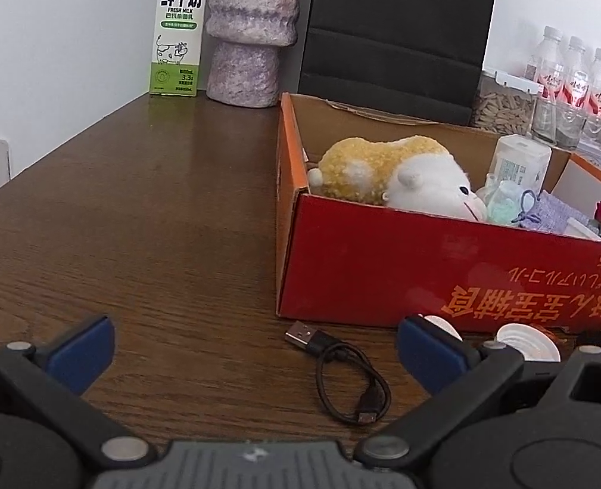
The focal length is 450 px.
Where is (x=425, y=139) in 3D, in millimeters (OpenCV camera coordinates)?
(93, -75, 311)

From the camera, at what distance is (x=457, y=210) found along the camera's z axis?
0.248m

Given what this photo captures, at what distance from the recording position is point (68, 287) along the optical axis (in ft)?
0.706

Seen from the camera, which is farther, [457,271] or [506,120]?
[506,120]

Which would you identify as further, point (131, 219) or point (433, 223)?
point (131, 219)

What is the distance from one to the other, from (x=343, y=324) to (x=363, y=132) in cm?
22.8

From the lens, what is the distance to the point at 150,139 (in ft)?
1.415

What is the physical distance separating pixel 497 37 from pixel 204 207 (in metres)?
0.599

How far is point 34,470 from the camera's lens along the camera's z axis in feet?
0.160

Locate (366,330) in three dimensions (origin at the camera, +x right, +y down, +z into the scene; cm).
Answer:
(3.5, 4.5, 23.1)

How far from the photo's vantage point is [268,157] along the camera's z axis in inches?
17.28

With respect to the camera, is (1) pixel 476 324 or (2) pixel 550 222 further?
(2) pixel 550 222

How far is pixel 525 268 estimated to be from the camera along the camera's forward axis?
214 millimetres

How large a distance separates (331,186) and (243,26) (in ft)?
1.122

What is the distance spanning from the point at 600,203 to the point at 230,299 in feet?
0.893

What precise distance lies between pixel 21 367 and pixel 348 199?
0.874 feet

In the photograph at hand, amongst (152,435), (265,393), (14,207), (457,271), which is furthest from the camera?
(14,207)

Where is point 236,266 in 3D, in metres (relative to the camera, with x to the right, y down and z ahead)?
(-0.038, 0.013, 0.263)

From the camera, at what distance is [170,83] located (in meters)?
0.599

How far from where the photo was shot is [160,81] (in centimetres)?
59.5

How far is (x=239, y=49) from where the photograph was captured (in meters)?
0.568

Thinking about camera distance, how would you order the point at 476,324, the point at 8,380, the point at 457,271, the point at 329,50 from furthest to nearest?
the point at 329,50 > the point at 476,324 > the point at 457,271 > the point at 8,380

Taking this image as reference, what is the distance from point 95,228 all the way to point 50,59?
0.601 m
